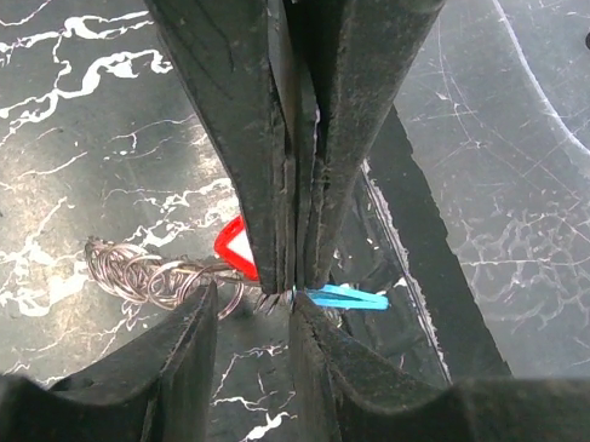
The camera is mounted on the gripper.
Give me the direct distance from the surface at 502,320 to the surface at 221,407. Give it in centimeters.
26.5
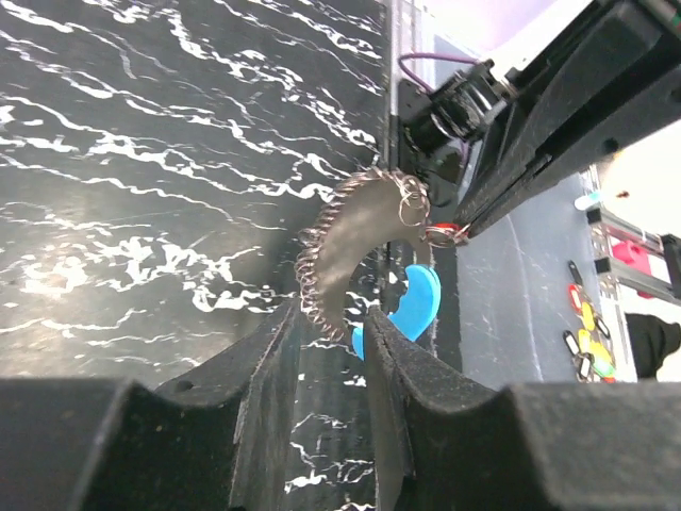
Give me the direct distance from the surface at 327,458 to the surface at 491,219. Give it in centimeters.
30.3
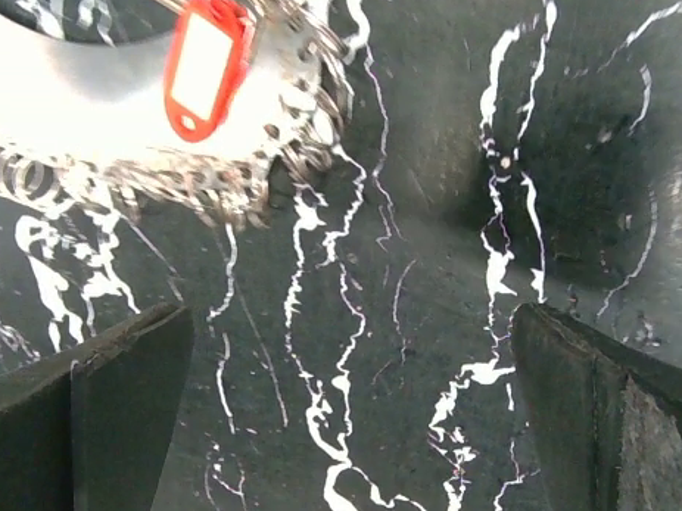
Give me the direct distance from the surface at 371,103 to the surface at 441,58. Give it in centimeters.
2.5
